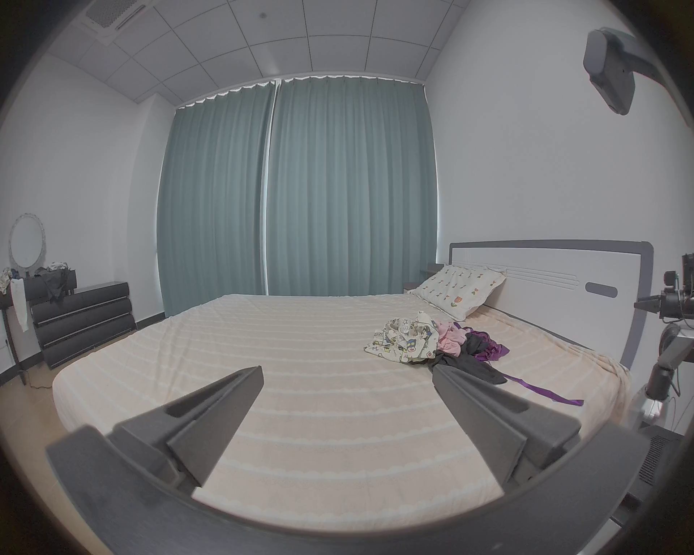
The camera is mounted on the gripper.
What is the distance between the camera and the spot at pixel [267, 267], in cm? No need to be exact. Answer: 184 cm
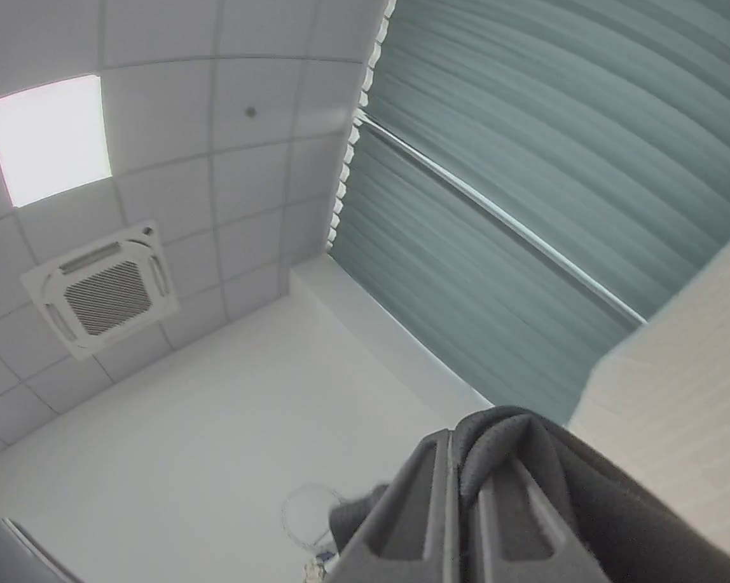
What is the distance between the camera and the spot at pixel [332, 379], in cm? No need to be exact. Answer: 305 cm
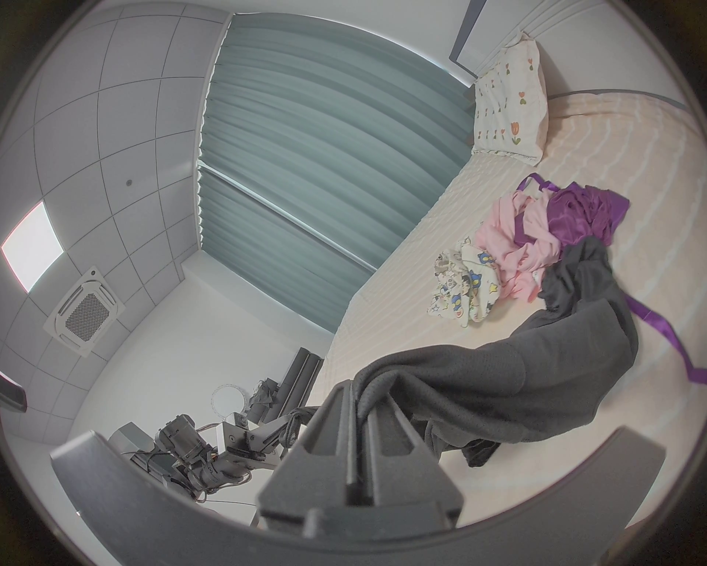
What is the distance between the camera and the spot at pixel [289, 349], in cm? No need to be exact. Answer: 286 cm
